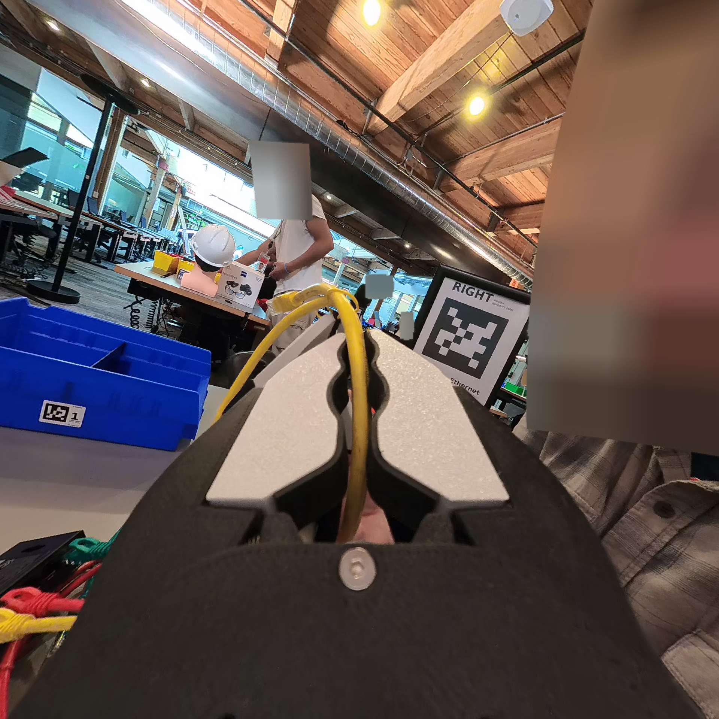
From the camera, how far is the white table located at x=58, y=478 (centimetres)? 32.4 centimetres
closer to camera: the blue divided bin located at x=117, y=393 or the black switch located at x=27, y=552? the black switch
What's the depth to the white shirt located at x=299, y=249 (centimetres)? 185.5 centimetres
For the white hard hat located at x=213, y=244 and the plaid shirt located at x=642, y=545, whose distance to the camera is larger? the white hard hat
In this picture, how far from the camera is the surface at x=299, y=77 (centimetres)? 342.4 centimetres
Report the depth value at the framed marker sign located at x=467, y=342. Measure in centimetres. 72.1 centimetres
What's the distance between the white hard hat located at x=213, y=244 and the white shirt located at x=299, y=249 (centimetres)? 50.1 centimetres
Estimate depth: the surface at x=479, y=413. Measure in centimetres. 8.4 centimetres
